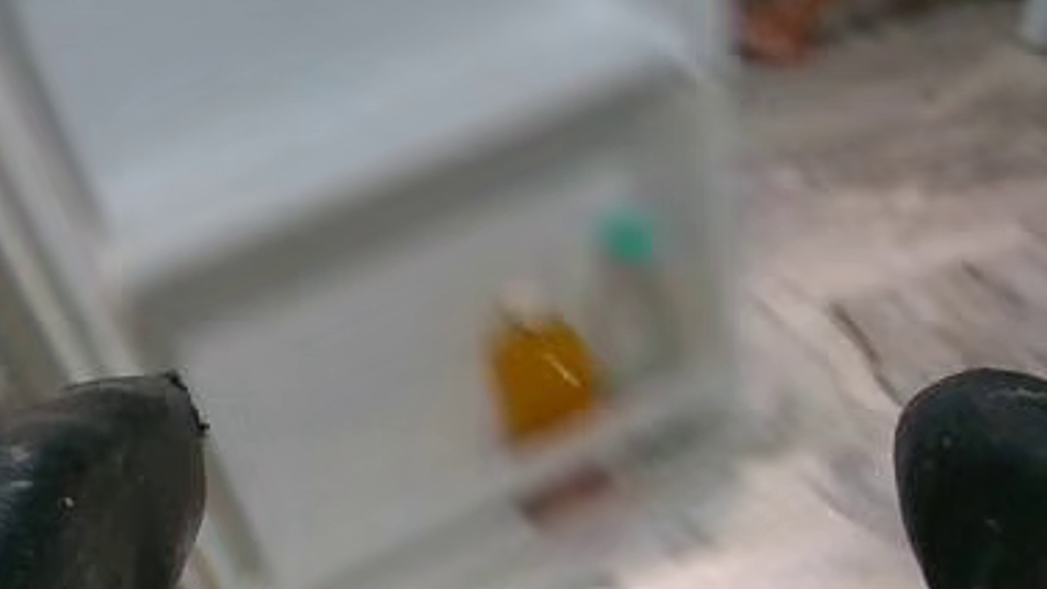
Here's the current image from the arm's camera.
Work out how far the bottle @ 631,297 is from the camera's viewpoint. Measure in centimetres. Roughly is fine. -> Maybe 70 centimetres.
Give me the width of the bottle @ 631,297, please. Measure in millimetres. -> 53 millimetres wide.
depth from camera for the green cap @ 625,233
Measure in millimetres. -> That's 677 millimetres.
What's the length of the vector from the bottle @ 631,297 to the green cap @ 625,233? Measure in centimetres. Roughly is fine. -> The distance is about 5 centimetres.
